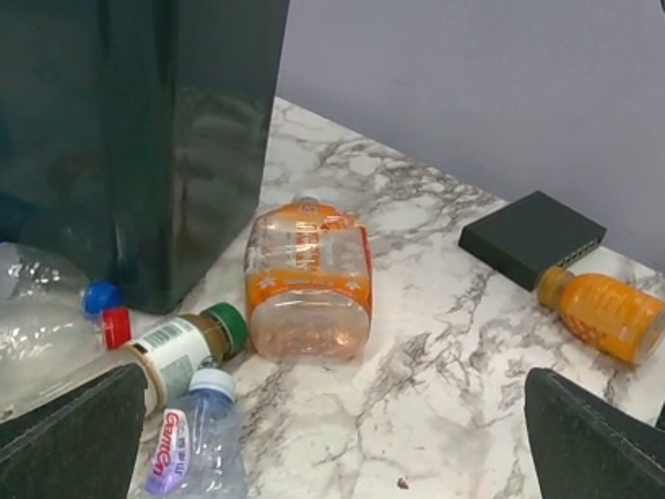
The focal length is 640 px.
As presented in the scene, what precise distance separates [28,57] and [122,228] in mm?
128

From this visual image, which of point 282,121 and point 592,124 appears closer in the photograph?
point 592,124

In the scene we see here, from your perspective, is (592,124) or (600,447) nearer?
(600,447)

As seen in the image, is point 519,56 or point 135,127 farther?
point 519,56

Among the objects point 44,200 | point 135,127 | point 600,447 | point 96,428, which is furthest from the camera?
point 44,200

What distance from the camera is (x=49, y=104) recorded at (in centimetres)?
43.5

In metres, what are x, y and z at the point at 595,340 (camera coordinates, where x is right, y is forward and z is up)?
(0.248, 0.583, -0.085)

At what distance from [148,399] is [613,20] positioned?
23.79 inches

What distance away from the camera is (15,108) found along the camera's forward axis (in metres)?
0.45

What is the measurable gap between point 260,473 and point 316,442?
0.05 m

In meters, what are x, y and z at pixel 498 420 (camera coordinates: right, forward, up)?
(0.135, 0.504, -0.139)

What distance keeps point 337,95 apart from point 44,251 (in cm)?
53.3

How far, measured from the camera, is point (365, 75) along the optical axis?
90.2cm

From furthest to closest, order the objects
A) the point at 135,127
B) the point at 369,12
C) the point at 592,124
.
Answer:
the point at 369,12 → the point at 592,124 → the point at 135,127

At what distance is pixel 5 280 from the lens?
19.34 inches

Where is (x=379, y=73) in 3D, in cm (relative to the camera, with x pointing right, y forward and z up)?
(6.5, 88.6, 23.7)

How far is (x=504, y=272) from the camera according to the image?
0.67 m

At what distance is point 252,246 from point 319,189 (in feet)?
0.76

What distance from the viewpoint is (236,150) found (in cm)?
56.9

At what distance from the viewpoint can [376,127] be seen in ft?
3.03

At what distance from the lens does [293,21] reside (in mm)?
939

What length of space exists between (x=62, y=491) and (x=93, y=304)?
0.41 metres

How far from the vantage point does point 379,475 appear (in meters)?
0.45
